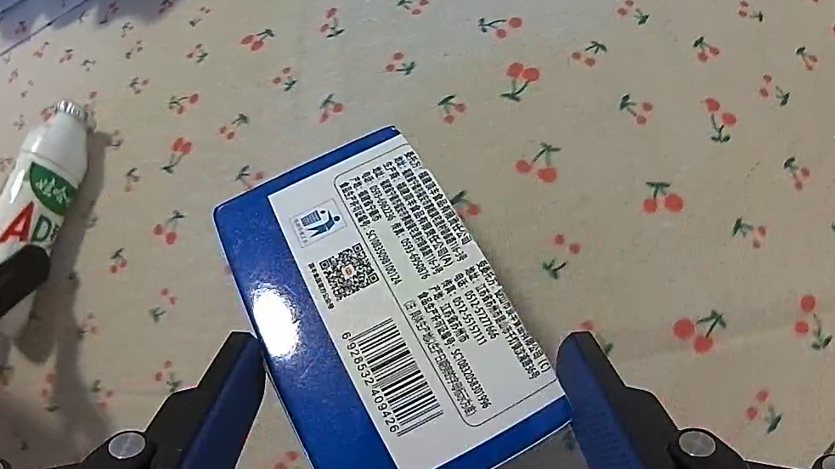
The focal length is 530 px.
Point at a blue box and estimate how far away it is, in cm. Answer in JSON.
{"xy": [411, 377], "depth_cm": 10.8}
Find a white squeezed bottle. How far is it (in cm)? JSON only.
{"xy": [43, 181], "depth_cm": 19.4}
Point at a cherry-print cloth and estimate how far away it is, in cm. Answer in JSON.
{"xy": [695, 74], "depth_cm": 17.4}
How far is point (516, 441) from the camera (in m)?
0.100
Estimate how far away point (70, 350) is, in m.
0.192
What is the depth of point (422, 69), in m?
0.203
